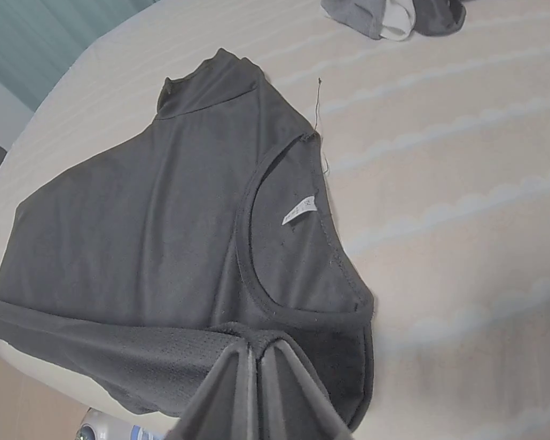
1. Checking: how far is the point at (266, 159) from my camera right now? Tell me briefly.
268 millimetres from the camera.
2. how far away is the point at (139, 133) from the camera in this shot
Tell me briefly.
Looks like 405 millimetres.
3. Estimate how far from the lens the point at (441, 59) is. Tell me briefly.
About 263 millimetres.
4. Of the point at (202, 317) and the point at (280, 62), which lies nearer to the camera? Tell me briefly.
I'd say the point at (202, 317).
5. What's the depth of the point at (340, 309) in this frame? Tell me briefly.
It's roughly 188 millimetres from the lens.
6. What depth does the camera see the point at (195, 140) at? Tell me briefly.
It's 330 millimetres away.
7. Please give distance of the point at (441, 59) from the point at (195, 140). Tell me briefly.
approx 314 millimetres
